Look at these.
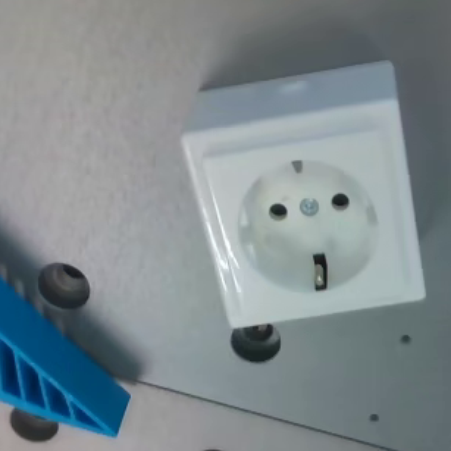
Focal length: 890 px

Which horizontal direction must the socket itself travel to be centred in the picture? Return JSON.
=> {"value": "left"}
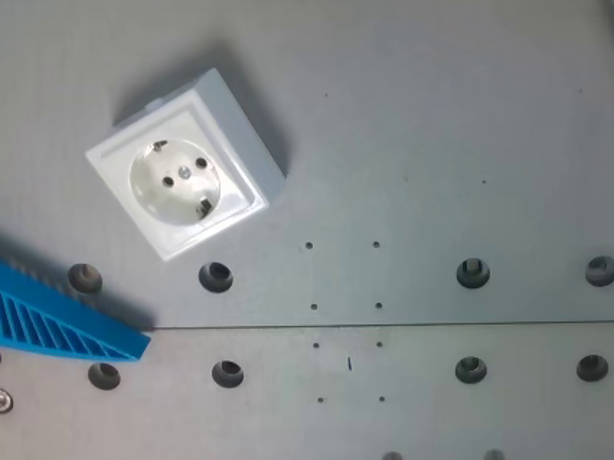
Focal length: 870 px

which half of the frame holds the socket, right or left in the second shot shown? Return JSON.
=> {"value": "left"}
